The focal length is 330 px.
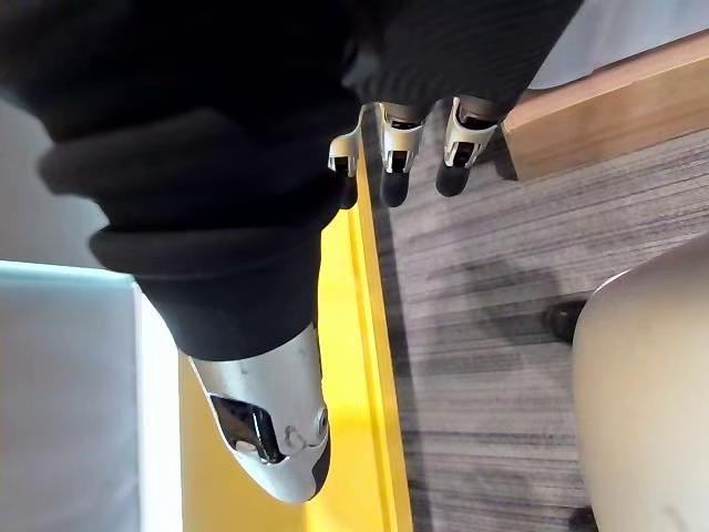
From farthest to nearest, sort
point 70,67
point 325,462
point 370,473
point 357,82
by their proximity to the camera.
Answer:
point 370,473, point 325,462, point 357,82, point 70,67

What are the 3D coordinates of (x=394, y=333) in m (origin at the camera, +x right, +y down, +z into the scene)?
(0.103, 0.115, 0.701)

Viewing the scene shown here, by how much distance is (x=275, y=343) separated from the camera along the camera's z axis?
6.8 cm

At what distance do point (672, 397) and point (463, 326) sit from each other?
52.4cm

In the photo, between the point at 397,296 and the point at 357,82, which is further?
the point at 397,296

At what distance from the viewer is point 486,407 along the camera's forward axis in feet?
1.940

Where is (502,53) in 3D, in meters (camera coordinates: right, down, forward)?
(0.030, -0.043, 0.064)

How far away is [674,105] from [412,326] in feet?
1.626

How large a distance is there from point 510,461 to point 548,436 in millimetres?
78

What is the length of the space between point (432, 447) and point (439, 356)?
17.0 cm

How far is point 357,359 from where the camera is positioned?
1.700ft

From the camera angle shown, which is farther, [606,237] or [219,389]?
[606,237]

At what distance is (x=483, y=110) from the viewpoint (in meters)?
0.121

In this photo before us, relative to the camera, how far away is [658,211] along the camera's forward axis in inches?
19.62

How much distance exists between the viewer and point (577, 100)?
0.371m

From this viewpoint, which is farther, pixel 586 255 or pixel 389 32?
pixel 586 255

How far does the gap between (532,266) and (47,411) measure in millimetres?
1015

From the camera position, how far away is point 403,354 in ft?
2.244

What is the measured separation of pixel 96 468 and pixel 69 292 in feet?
1.353

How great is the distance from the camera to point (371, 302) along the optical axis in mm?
575

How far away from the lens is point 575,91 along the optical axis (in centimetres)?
36.7

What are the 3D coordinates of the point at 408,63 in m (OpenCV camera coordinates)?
(0.012, -0.040, 0.063)

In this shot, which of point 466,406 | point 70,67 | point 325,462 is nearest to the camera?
point 70,67
